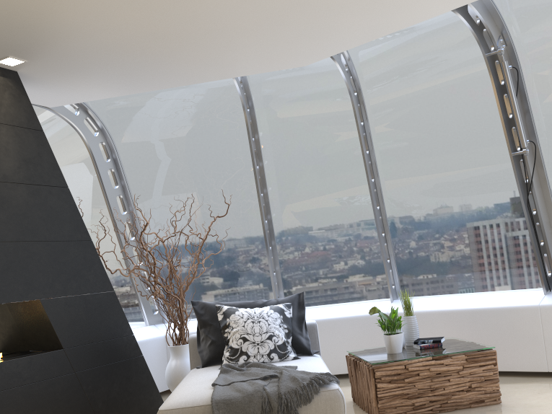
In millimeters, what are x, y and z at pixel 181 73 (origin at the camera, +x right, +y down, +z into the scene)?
(-790, -1114, 5417)

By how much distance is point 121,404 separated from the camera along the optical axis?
5358 mm

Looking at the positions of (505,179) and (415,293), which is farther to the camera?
(415,293)

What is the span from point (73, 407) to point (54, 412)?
19cm

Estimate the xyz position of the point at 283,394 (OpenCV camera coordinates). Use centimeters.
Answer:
(4, 113, 382)

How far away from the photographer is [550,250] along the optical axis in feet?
18.4

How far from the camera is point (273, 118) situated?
266 inches

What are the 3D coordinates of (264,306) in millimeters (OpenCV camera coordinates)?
(-99, 857, 5507)

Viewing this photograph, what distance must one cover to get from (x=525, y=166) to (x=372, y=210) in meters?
1.71

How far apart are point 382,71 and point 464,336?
8.72ft

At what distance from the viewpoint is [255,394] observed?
3.83m

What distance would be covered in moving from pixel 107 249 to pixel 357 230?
8.78 feet

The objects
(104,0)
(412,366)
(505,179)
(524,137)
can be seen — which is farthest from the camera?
(505,179)

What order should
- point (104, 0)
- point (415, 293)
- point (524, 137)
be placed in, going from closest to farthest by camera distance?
1. point (104, 0)
2. point (524, 137)
3. point (415, 293)

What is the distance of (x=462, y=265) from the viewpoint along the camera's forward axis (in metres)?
6.39

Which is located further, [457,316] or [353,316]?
[353,316]

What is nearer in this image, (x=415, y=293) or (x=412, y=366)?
(x=412, y=366)

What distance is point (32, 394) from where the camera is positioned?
4609 mm

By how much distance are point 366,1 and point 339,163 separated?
8.56 ft

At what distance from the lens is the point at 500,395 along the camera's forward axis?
4.68m

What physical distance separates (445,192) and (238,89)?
227cm

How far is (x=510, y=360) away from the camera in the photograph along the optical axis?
5620 mm

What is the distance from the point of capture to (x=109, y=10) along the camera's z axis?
160 inches
